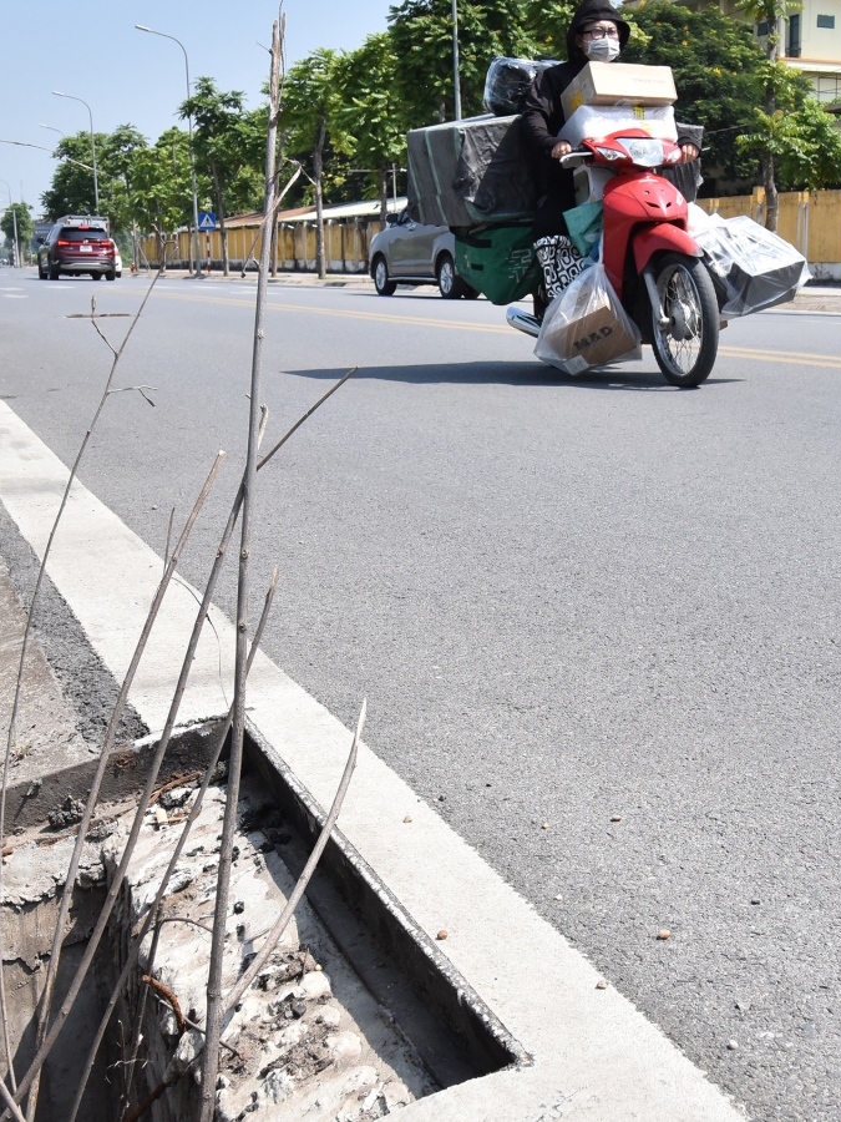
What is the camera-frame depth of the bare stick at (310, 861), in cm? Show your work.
Edges: (367, 706), (225, 1011)
Actual size across the view ≈ 38.2 cm
Size in the image = sqrt((367 - 225)^2 + (1011 - 706)^2) = 336 px
Focal length ≈ 1510 px
Distance = focal length * actual size / size in the image = 1510 * 38.2 / 336 = 171.7 cm
